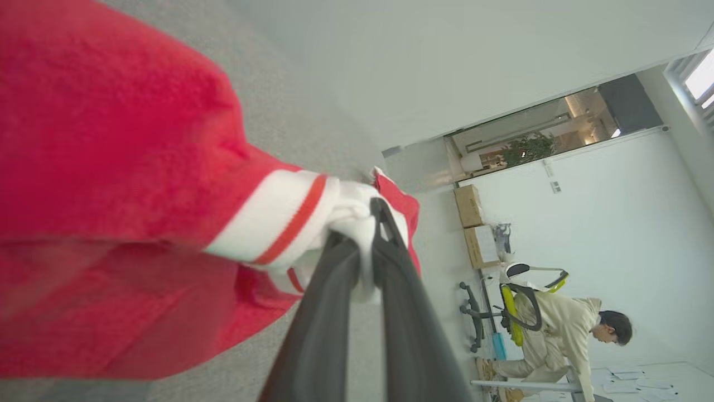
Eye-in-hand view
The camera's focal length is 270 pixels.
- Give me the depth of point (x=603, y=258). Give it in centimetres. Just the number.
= 253.2
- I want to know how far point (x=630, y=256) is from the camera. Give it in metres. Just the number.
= 2.441
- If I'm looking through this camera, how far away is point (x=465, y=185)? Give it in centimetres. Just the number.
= 320.9
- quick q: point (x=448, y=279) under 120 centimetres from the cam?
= Nope
